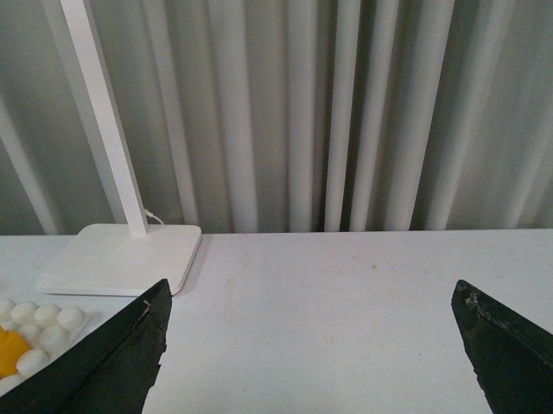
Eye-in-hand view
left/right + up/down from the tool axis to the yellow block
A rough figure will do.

28 cm left / 23 cm down

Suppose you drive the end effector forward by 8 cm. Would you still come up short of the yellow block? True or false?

true

